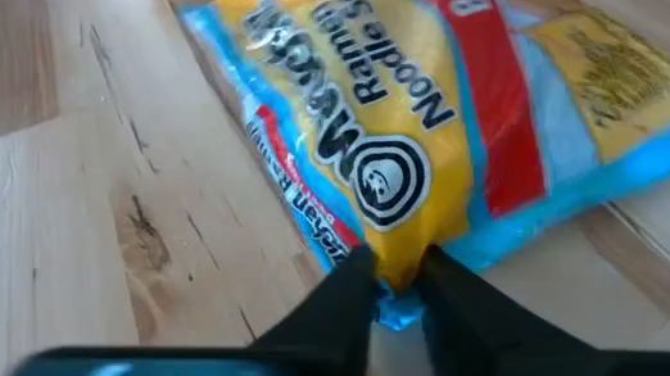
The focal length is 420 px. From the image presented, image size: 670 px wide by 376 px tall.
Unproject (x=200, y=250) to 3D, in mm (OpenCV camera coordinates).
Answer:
(-39, 19, 125)

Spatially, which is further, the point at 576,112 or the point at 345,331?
the point at 576,112

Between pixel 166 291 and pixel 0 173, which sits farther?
pixel 0 173

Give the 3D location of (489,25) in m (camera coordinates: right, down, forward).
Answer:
(0.039, -0.041, 0.103)

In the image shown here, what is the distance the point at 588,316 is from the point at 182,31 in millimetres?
196

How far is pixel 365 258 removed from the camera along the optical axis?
3.69 inches

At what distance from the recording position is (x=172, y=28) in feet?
0.65

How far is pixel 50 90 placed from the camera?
0.18 metres

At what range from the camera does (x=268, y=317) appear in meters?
0.11

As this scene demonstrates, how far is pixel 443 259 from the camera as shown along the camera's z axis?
9.4 centimetres

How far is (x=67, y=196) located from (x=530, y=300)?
14.8 centimetres

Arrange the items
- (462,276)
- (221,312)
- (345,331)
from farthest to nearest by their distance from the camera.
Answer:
(221,312) → (462,276) → (345,331)

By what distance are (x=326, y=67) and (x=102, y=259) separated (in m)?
0.09

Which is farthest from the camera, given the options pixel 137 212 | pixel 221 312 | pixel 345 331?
pixel 137 212

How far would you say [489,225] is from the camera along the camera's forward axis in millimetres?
97

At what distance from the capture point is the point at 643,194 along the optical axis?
0.12 metres

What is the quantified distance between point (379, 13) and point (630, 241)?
0.308 feet

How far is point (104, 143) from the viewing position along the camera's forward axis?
6.21 inches

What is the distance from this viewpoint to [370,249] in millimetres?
98

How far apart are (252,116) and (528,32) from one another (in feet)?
0.26

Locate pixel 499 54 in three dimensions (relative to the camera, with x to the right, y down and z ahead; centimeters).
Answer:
(4.0, -3.3, 9.9)

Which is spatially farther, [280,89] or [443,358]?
[280,89]

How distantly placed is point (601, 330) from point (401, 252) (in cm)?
5.6
